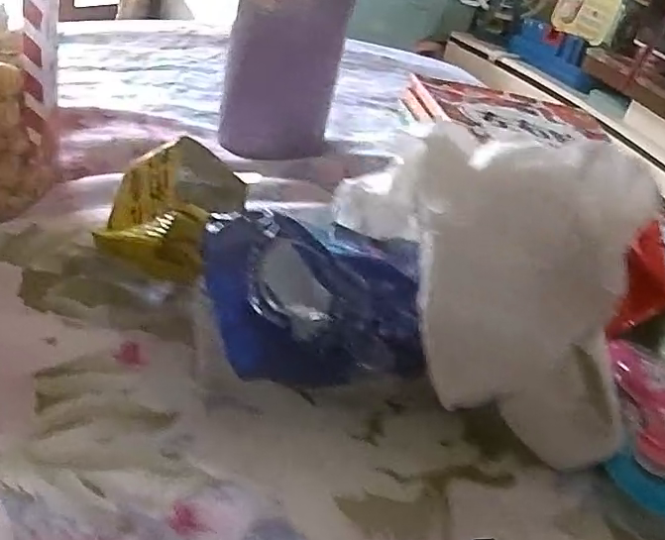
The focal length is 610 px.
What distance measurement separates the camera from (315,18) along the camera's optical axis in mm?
294

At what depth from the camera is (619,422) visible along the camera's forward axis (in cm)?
17.8

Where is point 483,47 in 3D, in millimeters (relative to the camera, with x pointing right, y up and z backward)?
(417, 647, -1631)

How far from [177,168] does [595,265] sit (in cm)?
13.6

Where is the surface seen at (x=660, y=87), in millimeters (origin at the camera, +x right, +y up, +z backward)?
(783, 482, -1303)

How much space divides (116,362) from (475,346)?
0.115 meters

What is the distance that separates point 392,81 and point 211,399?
0.379m

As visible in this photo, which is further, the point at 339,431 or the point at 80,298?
the point at 80,298

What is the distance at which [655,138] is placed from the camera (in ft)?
4.250

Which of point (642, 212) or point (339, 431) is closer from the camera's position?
point (642, 212)

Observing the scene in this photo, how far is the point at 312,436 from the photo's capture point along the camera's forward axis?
0.182 meters

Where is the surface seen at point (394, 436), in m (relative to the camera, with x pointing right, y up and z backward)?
(0.020, -0.052, -0.189)

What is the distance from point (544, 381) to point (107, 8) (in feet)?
7.917

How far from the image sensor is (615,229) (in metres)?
0.140

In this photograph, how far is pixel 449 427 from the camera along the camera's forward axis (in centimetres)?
19.6

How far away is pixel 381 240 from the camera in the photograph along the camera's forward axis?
0.556ft

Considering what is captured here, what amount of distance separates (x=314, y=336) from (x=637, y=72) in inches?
58.88

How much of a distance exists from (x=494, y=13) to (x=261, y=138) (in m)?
1.583

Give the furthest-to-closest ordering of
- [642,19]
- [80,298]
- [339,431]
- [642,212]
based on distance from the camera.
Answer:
[642,19] > [80,298] > [339,431] > [642,212]

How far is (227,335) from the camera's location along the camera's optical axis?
158mm

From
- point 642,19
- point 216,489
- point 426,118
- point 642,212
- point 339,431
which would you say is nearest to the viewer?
point 642,212

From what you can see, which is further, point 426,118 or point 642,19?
point 642,19

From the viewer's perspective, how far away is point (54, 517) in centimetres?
14.1
